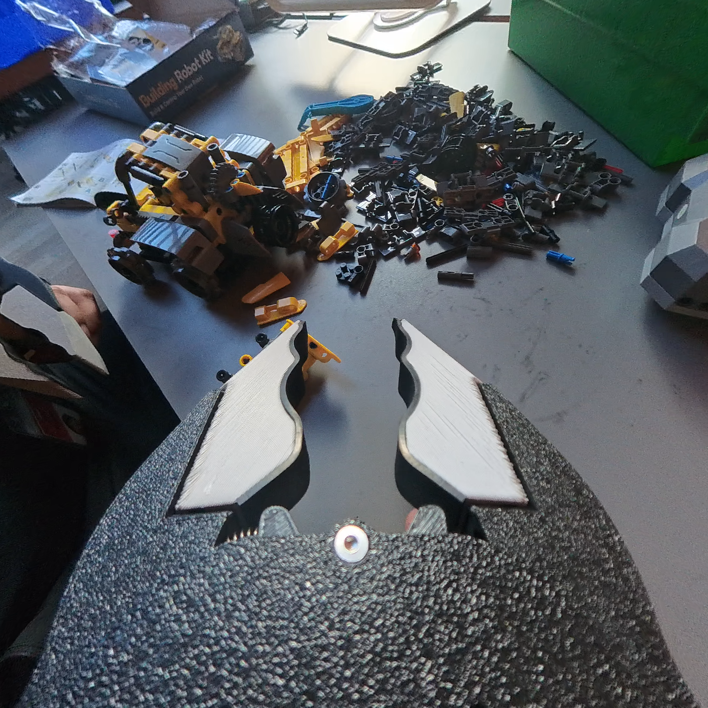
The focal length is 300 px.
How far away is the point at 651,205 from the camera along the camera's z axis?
19.9cm

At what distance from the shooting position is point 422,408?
8.6cm

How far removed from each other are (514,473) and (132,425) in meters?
0.35

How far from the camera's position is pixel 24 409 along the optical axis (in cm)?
25.2

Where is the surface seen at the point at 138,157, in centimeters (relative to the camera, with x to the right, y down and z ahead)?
(-14.7, -13.4, 20.2)

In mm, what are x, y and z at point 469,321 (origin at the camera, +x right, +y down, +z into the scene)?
(73, -20, 188)

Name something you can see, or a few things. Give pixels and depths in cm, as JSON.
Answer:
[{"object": "small yellow assembly", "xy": [320, 354], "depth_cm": 17.8}]

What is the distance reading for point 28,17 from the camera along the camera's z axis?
19.41 inches

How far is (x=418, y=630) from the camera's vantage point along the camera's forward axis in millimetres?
42

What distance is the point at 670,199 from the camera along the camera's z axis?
17.1 cm

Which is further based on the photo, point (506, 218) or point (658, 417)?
point (506, 218)

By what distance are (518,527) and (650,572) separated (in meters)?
0.12

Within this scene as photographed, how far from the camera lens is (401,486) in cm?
7.8

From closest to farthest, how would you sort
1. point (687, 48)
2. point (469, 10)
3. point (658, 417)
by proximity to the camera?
1. point (658, 417)
2. point (687, 48)
3. point (469, 10)

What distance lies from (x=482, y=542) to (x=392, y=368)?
13.4 centimetres

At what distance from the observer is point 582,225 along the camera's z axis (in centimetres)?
20.4

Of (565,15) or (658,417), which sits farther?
(565,15)

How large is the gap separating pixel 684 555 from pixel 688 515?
0.02m
